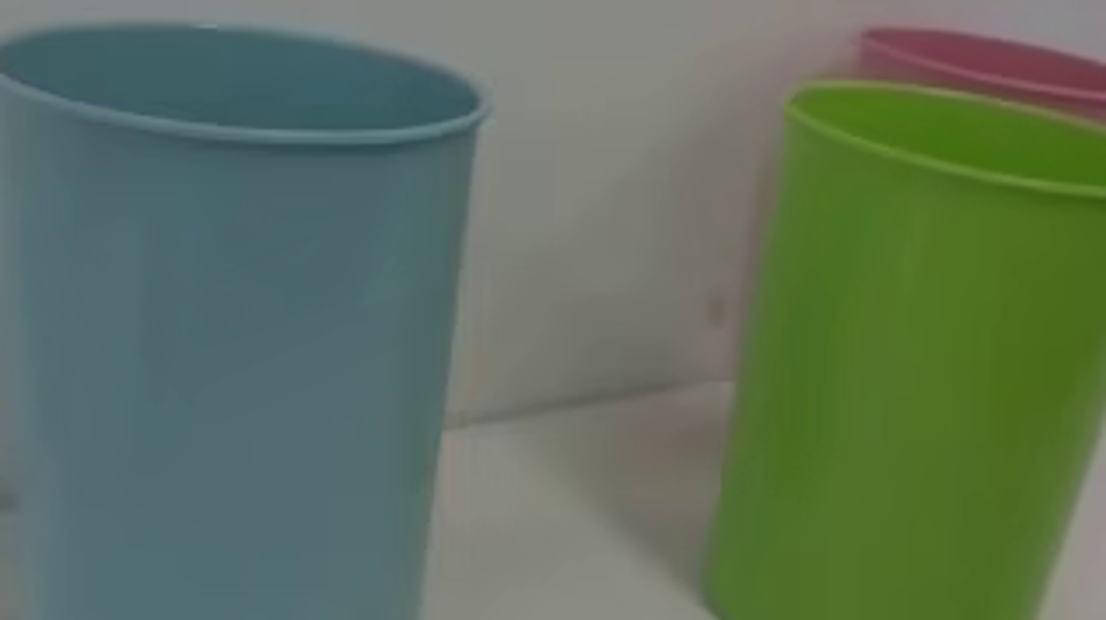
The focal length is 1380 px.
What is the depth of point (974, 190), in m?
0.480
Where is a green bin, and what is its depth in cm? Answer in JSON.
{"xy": [939, 387], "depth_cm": 51.7}
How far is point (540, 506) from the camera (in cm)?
69.1
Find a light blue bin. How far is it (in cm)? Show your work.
Pixel: (225, 387)
Edge pixels: (8, 387), (446, 387)
Apparent size = 446 - 8 = 438 px
Physical size: about 14.6 cm
Distance = focal length * physical size / apparent size = 1380 * 14.6 / 438 = 46.0 cm
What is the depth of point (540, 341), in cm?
75.9
